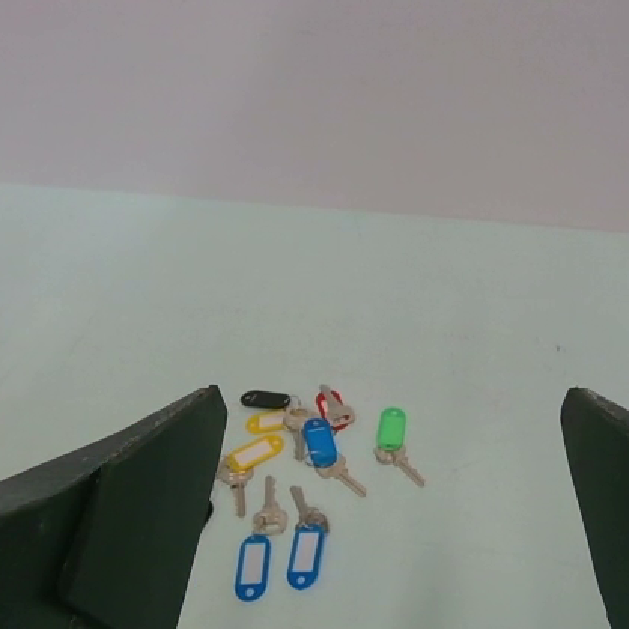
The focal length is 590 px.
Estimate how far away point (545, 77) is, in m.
0.638
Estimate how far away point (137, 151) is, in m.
0.791
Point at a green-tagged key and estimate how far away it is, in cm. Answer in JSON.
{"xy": [391, 432], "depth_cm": 50.2}
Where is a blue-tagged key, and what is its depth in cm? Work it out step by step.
Location: (255, 549)
Endpoints: (249, 601), (256, 534)
Size in the image = sqrt((256 - 249)^2 + (601 - 534)^2) = 67 px
Actual size ≈ 4.7 cm
Distance from the camera = focal length * actual size / size in the image = 590 * 4.7 / 67 = 41.4 cm
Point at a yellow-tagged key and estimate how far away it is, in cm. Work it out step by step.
Location: (267, 447)
Endpoints: (229, 466), (282, 439)
Size in the image = sqrt((282 - 229)^2 + (466 - 439)^2) = 59 px
Actual size ≈ 4.7 cm
Distance from the camera = focal length * actual size / size in the image = 590 * 4.7 / 59 = 47.0 cm
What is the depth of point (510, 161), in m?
0.708
